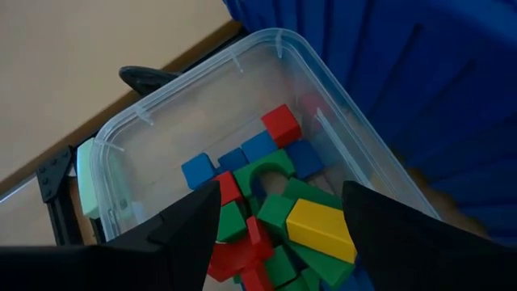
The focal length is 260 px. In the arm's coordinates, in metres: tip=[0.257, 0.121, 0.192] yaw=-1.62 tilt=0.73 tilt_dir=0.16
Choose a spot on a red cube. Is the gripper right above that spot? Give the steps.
Red cube: pixel (281, 124)
Where the gripper would land: (300, 220)
Offset right in the image ≈ -0.015 m
Offset up in the image ≈ 0.096 m
Image right, in the arm's axes = (cos(yaw), sin(yaw)) = (cos(-1.62), sin(-1.62)) = (-0.049, -0.999)
Image up, in the arm's axes = (-sin(yaw), cos(yaw)) = (0.999, -0.049)
Move = offset right * image right + offset up * image up = -0.015 * (-0.049, -0.999) + 0.096 * (0.999, -0.049) = (0.097, 0.010) m
Target = tip + move = (0.257, 0.121) + (0.097, 0.010) = (0.354, 0.131) m
Length of the move = sqrt(0.097^2 + 0.010^2) = 0.098 m
Lined up (within 0.02 m)? 0.098 >= 0.02, so no
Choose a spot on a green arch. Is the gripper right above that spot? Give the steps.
Green arch: pixel (271, 166)
Where the gripper would land: (300, 220)
Offset right in the image ≈ -0.030 m
Offset up in the image ≈ 0.061 m
Image right, in the arm's axes = (cos(yaw), sin(yaw)) = (cos(-1.62), sin(-1.62)) = (-0.049, -0.999)
Image up, in the arm's axes = (-sin(yaw), cos(yaw)) = (0.999, -0.049)
Move = offset right * image right + offset up * image up = -0.030 * (-0.049, -0.999) + 0.061 * (0.999, -0.049) = (0.062, 0.027) m
Target = tip + move = (0.257, 0.121) + (0.062, 0.027) = (0.319, 0.148) m
Length of the move = sqrt(0.062^2 + 0.027^2) = 0.068 m
Lined up (within 0.02 m)? 0.068 >= 0.02, so no
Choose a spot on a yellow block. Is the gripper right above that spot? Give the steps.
Yellow block: pixel (319, 226)
Where the gripper would land: (300, 220)
Offset right in the image ≈ 0.015 m
Offset up in the image ≈ -0.006 m
Image right, in the arm's axes = (cos(yaw), sin(yaw)) = (cos(-1.62), sin(-1.62)) = (-0.049, -0.999)
Image up, in the arm's axes = (-sin(yaw), cos(yaw)) = (0.999, -0.049)
Move = offset right * image right + offset up * image up = 0.015 * (-0.049, -0.999) + (-0.006) * (0.999, -0.049) = (-0.007, -0.015) m
Target = tip + move = (0.257, 0.121) + (-0.007, -0.015) = (0.250, 0.106) m
Length of the move = sqrt((-0.007)^2 + (-0.015)^2) = 0.017 m
Lined up (within 0.02 m)? 0.017 < 0.02, so yes
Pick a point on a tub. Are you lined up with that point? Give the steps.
Tub: pixel (129, 129)
Where the gripper would land: (300, 220)
Offset right in the image ≈ -0.129 m
Offset up in the image ≈ 0.067 m
Image right, in the arm's axes = (cos(yaw), sin(yaw)) = (cos(-1.62), sin(-1.62)) = (-0.049, -0.999)
Image up, in the arm's axes = (-sin(yaw), cos(yaw)) = (0.999, -0.049)
Move = offset right * image right + offset up * image up = -0.129 * (-0.049, -0.999) + 0.067 * (0.999, -0.049) = (0.073, 0.126) m
Target = tip + move = (0.257, 0.121) + (0.073, 0.126) = (0.330, 0.247) m
Length of the move = sqrt(0.073^2 + 0.126^2) = 0.146 m
Lined up (within 0.02 m)? 0.146 >= 0.02, so no
